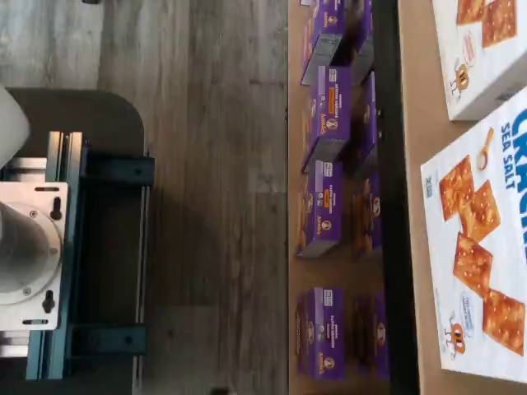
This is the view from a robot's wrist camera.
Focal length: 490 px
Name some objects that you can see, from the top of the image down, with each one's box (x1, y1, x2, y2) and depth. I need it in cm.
purple snack box: [301, 0, 346, 86], 91.9 cm
purple snack box: [352, 0, 374, 85], 102.8 cm
white cracker box: [433, 0, 527, 120], 32.4 cm
purple snack box: [301, 66, 351, 172], 86.5 cm
purple snack box: [358, 72, 378, 168], 94.3 cm
white cracker box: [421, 88, 527, 382], 28.6 cm
purple snack box: [297, 160, 343, 258], 82.1 cm
purple snack box: [352, 171, 382, 257], 93.5 cm
purple snack box: [296, 287, 345, 380], 78.4 cm
purple snack box: [374, 292, 389, 379], 81.1 cm

